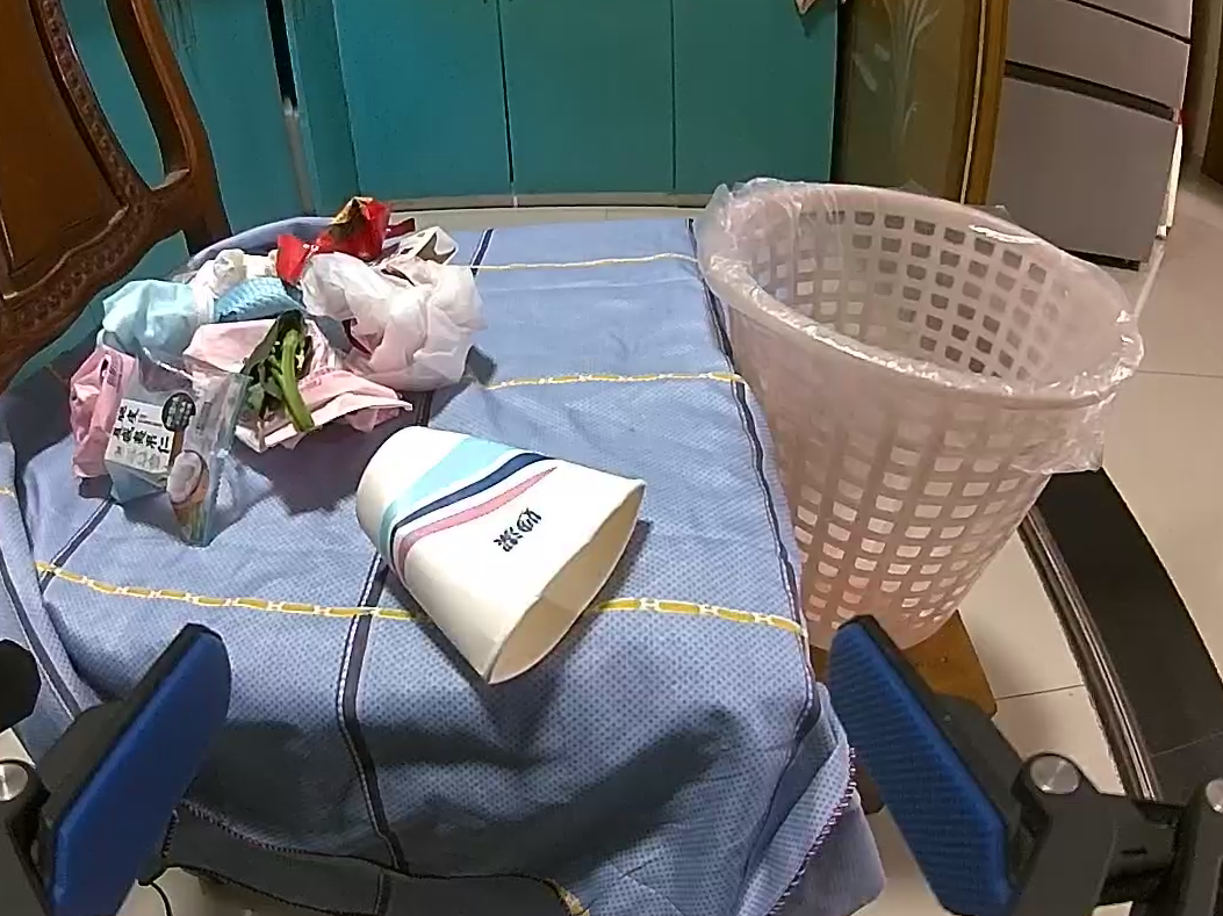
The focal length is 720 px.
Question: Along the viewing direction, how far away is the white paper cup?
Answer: That's 9.1 inches.

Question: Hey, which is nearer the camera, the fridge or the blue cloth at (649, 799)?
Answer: The blue cloth.

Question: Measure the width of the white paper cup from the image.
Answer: roughly 3.4 inches

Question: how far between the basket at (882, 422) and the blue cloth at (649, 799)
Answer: That's roughly 8.0 inches.

